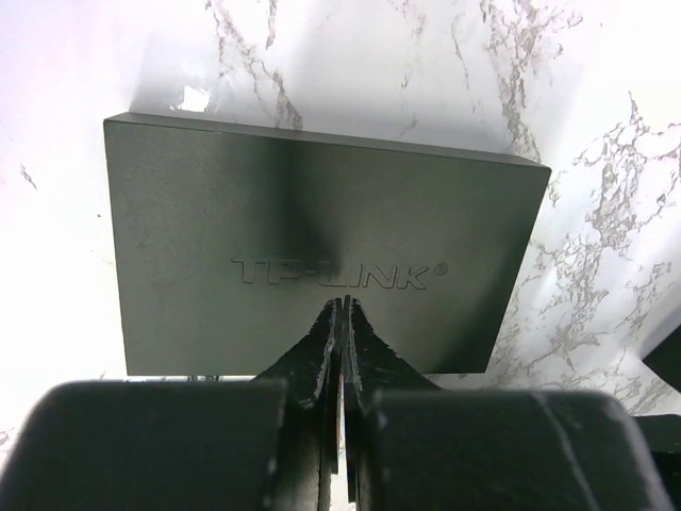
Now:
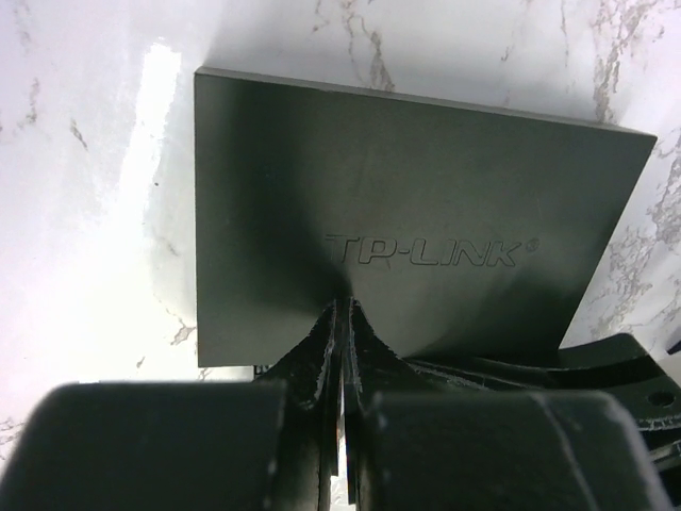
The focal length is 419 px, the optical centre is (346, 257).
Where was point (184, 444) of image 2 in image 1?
on the gripper
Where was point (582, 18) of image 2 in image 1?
[476, 43]
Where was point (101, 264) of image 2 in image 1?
[59, 287]
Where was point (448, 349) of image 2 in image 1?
hidden
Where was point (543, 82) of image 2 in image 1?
[448, 103]
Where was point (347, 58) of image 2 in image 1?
[254, 96]
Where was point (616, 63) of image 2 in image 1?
[520, 80]
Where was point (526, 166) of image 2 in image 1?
[422, 182]
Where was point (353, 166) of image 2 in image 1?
[253, 191]
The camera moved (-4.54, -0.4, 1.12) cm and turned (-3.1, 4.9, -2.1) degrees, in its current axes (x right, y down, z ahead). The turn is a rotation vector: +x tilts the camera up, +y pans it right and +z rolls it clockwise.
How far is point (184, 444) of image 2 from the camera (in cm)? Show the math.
Match in image 1: it moves with the camera, so can't triangulate
Depth by eye ≈ 3.1 cm
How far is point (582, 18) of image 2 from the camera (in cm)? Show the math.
Match in image 1: (476, 43)
Lens distortion: small
With the camera's turn undone = (476, 43) rotated by (3.1, -4.9, 2.1) degrees = (449, 23)
Shift in x = 449 − 582 = -133 px
Pixels from centre = 449 − 346 = 103 px
Depth = (focal length × move right − pixels from centre × move ahead) / shift = (419 × (-4.54) − 103 × 1.12) / (-133) = (-1902.26 − 115.36) / (-133) = -2017.62 / (-133) = 15.2 cm
